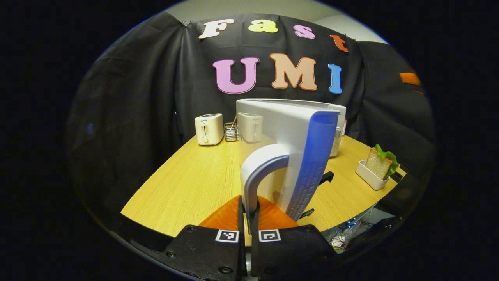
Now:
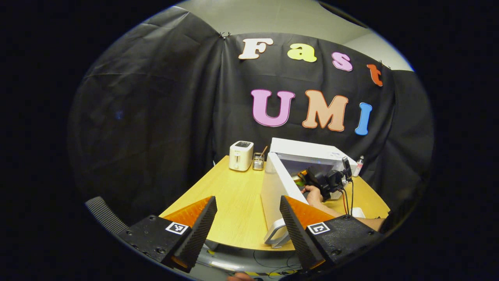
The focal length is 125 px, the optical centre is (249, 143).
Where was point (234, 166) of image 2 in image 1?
[203, 140]
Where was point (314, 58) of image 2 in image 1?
[275, 29]
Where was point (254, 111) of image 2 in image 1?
[218, 81]
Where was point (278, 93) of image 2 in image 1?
[241, 60]
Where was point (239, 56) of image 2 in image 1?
[199, 36]
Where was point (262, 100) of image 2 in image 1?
[225, 69]
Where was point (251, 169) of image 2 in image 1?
[224, 141]
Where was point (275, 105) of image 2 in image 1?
[239, 72]
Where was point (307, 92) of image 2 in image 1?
[271, 55]
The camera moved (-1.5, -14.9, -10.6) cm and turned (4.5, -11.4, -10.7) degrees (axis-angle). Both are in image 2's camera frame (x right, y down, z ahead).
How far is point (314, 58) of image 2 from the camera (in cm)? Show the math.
Match in image 1: (275, 29)
Lens distortion: too large to triangulate
Estimated depth ≈ 63.9 cm
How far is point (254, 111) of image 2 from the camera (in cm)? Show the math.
Match in image 1: (218, 81)
Lens distortion: too large to triangulate
Estimated depth ≈ 84.7 cm
